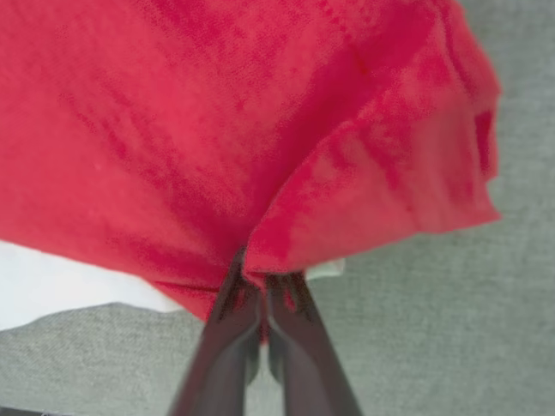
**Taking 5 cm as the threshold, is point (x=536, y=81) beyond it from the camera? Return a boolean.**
true

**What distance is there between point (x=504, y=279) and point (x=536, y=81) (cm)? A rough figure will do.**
5 cm

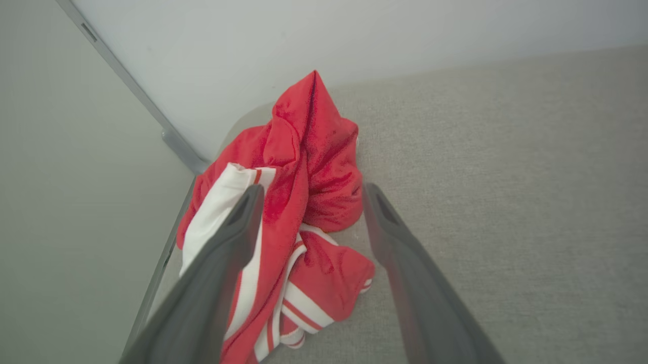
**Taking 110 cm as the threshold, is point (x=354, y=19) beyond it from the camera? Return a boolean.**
false

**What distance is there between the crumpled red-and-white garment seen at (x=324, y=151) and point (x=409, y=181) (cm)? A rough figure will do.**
9 cm

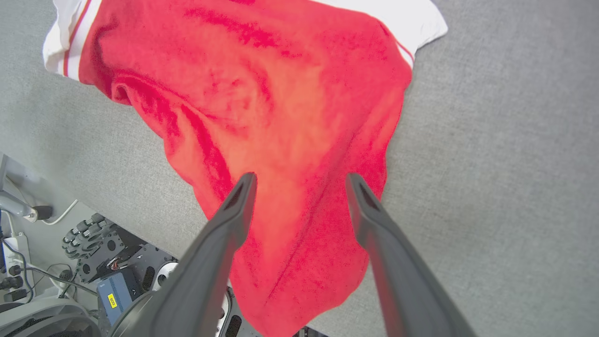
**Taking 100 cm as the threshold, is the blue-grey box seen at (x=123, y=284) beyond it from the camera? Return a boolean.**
false

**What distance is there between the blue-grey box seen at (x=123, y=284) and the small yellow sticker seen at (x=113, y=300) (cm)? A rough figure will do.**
5 cm

